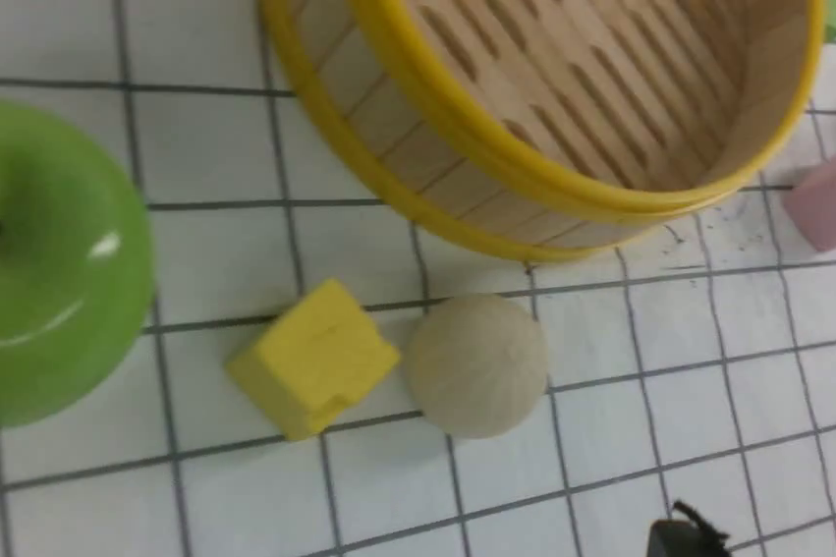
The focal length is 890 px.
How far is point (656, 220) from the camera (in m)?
0.317
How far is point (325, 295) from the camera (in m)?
0.272
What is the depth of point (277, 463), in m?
0.290
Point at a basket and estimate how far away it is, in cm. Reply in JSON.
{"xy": [544, 121], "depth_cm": 33.2}
